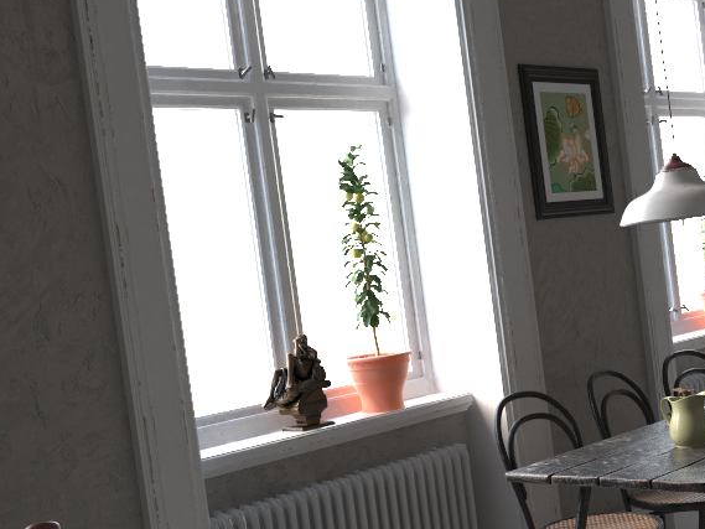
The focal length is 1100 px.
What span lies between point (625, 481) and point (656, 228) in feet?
6.50

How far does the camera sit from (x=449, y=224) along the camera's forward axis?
425 cm

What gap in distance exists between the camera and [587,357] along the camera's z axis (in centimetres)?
447

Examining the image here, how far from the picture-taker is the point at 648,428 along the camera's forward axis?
3.89 metres

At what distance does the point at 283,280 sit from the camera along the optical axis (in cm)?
394

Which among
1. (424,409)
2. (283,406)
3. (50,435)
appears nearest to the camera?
(50,435)

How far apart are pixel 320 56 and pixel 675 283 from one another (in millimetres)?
4225

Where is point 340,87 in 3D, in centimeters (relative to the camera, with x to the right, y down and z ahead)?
(-4, -67, 421)

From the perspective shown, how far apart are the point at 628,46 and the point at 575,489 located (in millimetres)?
1953

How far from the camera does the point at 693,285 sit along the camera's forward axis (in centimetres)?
1222

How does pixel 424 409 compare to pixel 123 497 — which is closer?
pixel 123 497

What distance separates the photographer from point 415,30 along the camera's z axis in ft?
14.1

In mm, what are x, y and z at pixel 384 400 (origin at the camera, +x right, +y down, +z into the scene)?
(117, 496, 3979)

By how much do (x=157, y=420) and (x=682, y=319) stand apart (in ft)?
11.0

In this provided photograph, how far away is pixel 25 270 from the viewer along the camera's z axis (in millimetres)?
2941

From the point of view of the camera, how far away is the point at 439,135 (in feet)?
13.9

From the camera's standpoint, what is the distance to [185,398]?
3183mm

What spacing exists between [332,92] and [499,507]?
5.60ft

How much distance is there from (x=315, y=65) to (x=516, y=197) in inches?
194

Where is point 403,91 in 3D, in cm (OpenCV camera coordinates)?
(20, -68, 437)

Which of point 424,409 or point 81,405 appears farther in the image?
point 424,409

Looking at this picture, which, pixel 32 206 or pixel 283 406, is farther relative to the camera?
pixel 283 406

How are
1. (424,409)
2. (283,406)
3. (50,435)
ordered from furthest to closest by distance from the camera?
(424,409) > (283,406) > (50,435)
